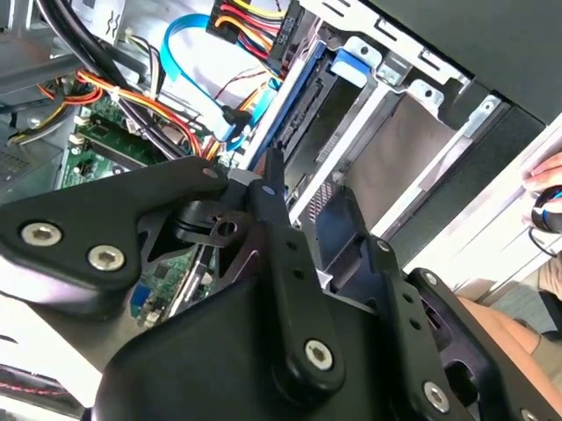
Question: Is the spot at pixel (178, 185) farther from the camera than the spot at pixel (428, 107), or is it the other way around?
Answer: The spot at pixel (428, 107).

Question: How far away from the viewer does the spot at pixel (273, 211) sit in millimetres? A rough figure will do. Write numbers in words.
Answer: One hundred six millimetres.

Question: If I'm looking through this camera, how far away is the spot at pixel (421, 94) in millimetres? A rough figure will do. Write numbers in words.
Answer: One hundred fifty-seven millimetres.

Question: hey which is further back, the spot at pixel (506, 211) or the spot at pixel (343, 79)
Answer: The spot at pixel (506, 211).

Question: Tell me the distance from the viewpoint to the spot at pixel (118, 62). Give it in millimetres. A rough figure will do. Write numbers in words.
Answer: Two hundred ninety-eight millimetres.

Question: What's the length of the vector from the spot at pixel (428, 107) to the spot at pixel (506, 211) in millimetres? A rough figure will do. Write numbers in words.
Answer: Two hundred sixty-nine millimetres.

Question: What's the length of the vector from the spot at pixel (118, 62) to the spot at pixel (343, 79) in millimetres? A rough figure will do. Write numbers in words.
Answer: Two hundred twenty-eight millimetres.

